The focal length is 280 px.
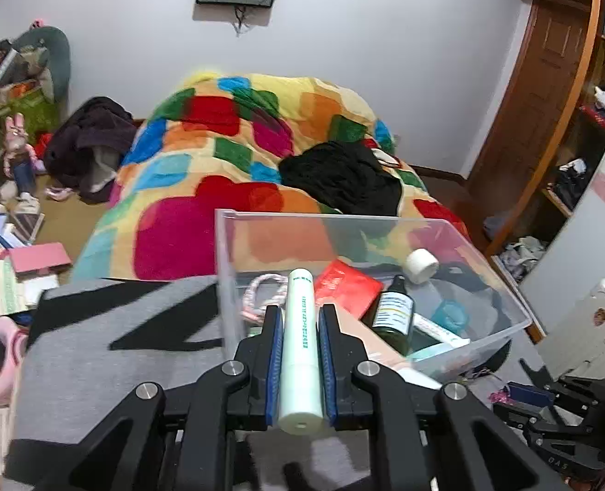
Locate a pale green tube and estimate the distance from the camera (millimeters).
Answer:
[300,351], 92 millimeters

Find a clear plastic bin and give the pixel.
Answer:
[478, 346]

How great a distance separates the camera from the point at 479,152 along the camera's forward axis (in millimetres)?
2009

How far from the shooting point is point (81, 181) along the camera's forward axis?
0.64m

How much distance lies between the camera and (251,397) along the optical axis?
0.07 m

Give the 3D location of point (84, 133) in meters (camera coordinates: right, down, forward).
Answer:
(-0.617, -0.315, 0.581)

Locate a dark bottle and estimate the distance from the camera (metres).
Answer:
(392, 314), 0.215 metres

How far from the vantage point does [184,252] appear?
365mm

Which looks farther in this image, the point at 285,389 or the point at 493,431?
the point at 285,389

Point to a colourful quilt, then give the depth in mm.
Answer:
[219,148], 609 mm

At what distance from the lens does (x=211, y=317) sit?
0.23 meters

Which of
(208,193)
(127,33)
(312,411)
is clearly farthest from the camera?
(127,33)

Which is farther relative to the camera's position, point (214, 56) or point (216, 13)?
point (214, 56)

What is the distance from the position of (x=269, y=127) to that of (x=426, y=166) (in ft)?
6.17

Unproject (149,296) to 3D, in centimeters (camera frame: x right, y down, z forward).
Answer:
(-13.7, 4.6, 22.5)

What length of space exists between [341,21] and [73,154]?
1.49 m

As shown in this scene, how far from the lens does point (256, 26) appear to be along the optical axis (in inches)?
46.29

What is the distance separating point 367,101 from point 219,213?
1781 mm

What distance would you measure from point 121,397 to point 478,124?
265.9 centimetres

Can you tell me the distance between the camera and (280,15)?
3.791ft

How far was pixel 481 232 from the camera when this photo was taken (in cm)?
171.6

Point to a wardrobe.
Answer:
[579, 129]
